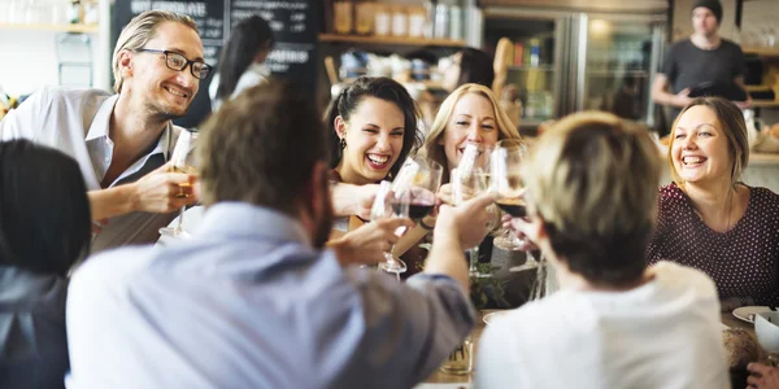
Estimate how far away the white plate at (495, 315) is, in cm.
188.0
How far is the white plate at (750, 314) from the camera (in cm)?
209.2
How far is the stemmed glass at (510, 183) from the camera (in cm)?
170.4
